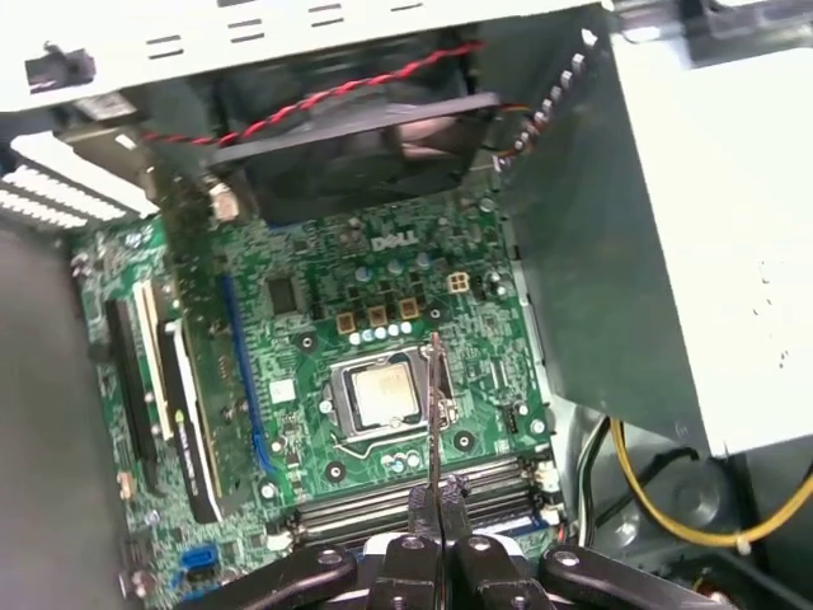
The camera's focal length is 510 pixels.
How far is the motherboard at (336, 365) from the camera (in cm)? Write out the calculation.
Physical span ≈ 24.7 cm
Endpoints: (102, 399), (531, 337)
Span in the image = √((531 - 102)² + (399 - 337)²) = 433 px
Depth = focal length × physical span / span in the image = 510 × 24.7 / 433 = 29.1 cm
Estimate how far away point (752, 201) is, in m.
0.155
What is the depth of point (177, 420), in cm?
21.5
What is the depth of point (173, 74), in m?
0.135
